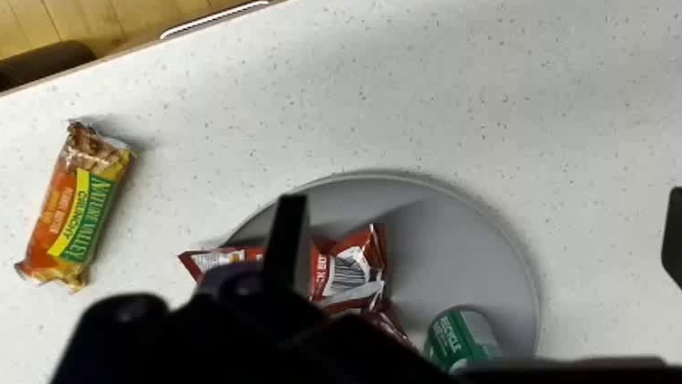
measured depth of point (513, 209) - 19.2 in
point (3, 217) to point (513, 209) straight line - 14.2 in
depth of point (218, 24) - 16.9 in
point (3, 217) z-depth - 18.6 in
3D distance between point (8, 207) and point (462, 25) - 13.2 in
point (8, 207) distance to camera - 18.5 in
